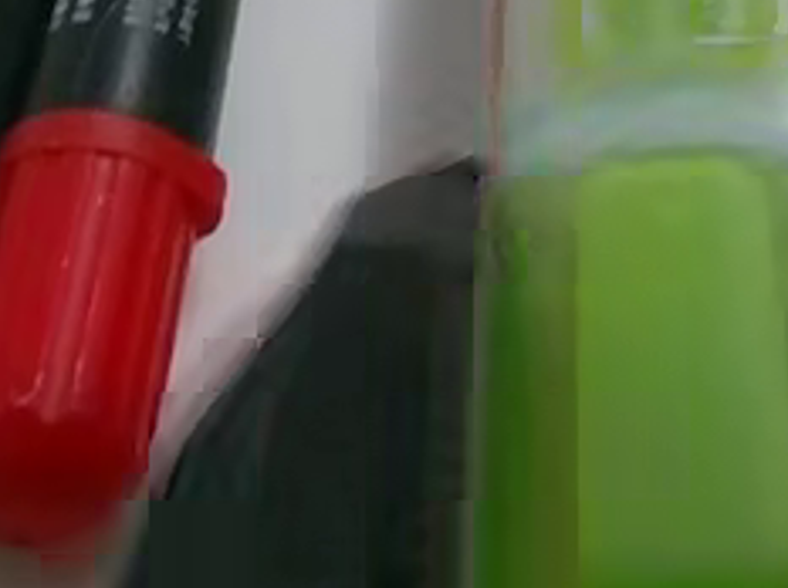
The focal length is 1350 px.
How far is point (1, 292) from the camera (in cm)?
10.0
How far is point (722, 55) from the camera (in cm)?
10.2
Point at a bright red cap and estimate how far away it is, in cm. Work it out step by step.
Location: (103, 204)
Opposite edges: (7, 541), (128, 119)
Span in the image = sqrt((128 - 7)^2 + (541 - 119)^2) = 439 px
Real span: about 3.3 cm
Depth = focal length * real span / span in the image = 1350 * 3.3 / 439 = 10.1 cm
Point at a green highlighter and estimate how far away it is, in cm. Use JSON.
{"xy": [691, 525], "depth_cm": 7.7}
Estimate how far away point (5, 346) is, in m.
0.097
